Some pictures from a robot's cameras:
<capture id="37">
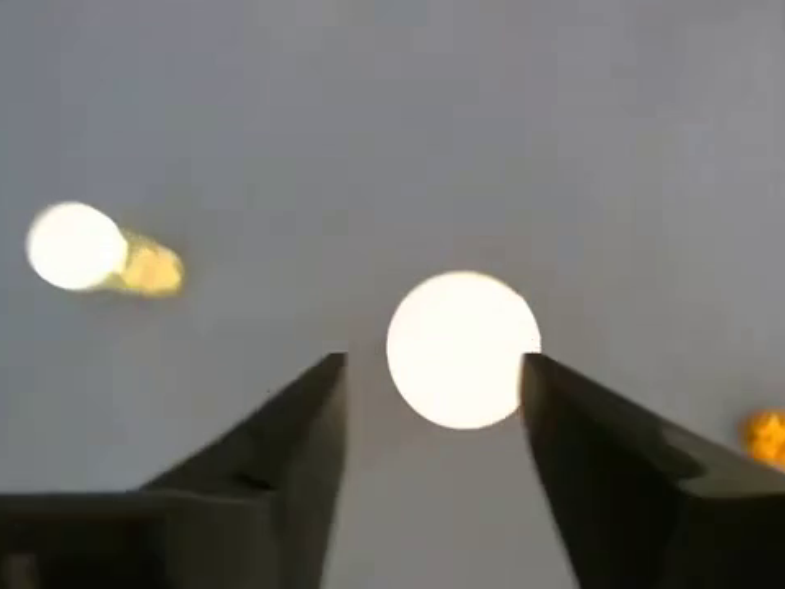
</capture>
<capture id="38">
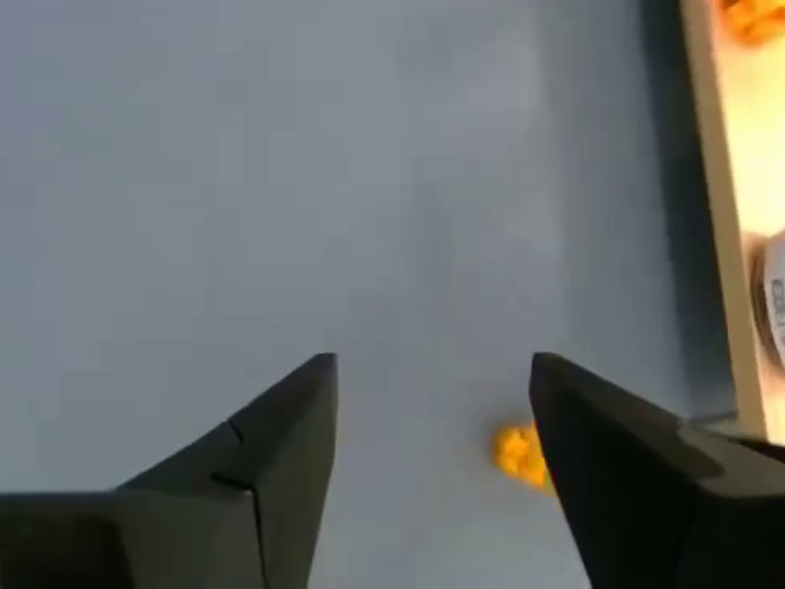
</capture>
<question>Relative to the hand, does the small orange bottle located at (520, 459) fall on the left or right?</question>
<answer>right</answer>
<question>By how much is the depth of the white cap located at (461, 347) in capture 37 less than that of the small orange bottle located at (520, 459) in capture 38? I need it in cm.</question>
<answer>6.3</answer>
